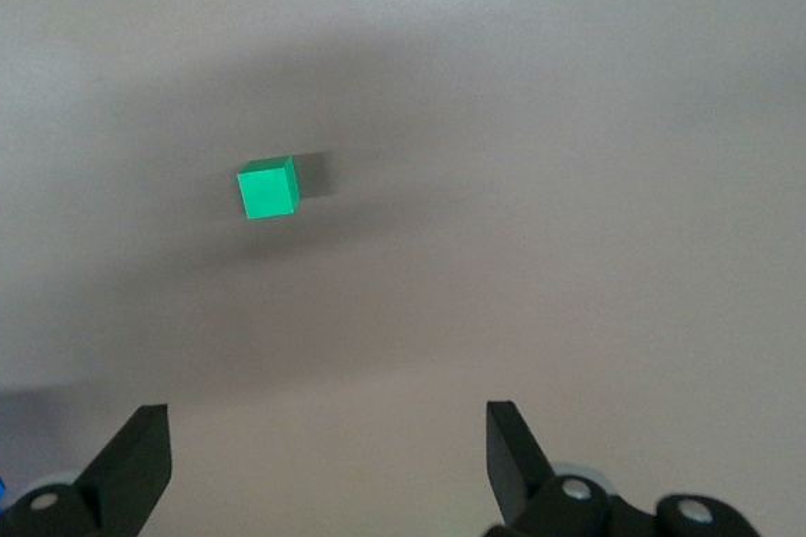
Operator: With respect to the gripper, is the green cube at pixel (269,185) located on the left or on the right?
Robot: For the green cube at pixel (269,185), it's left.
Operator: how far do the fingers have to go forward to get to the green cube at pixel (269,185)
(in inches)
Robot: 9.2 inches from the fingertips.
